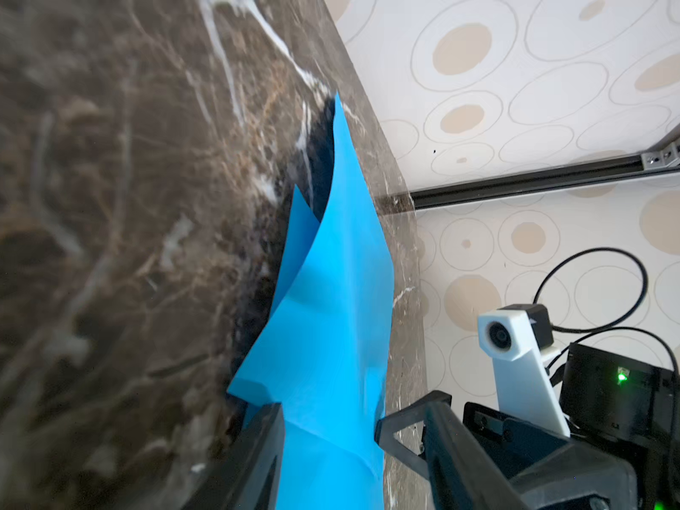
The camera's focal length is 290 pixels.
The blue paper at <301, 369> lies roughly 3.3 centimeters from the fingertips.
